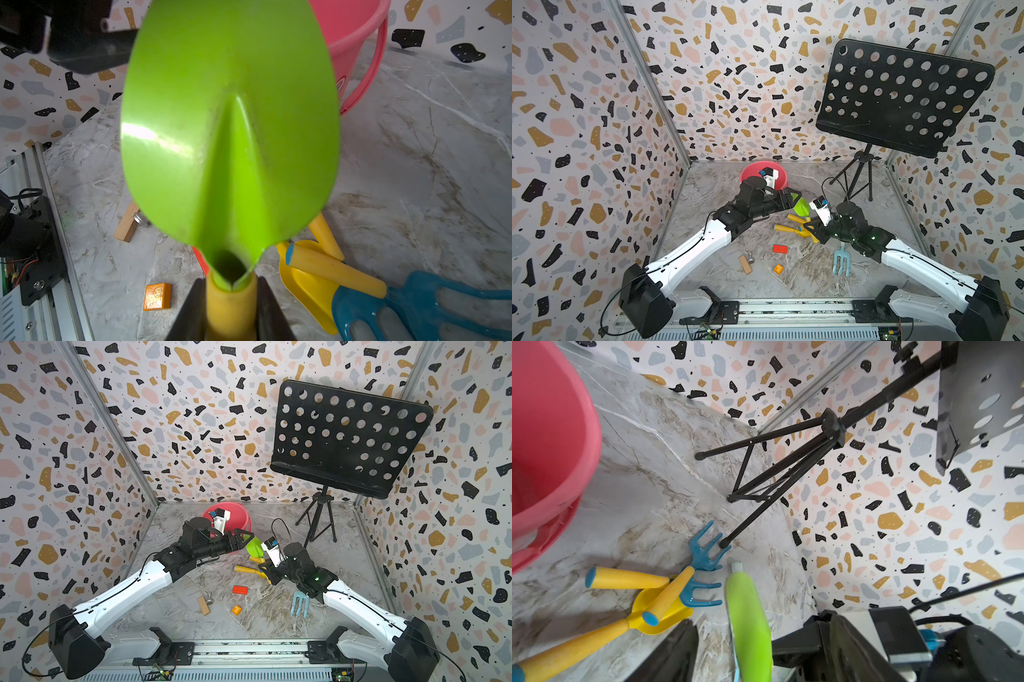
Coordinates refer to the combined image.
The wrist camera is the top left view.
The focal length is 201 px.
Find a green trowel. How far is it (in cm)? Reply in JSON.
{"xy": [227, 120], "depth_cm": 5.2}
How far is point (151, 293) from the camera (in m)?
0.27
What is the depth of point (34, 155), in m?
0.53
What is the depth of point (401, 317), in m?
0.21
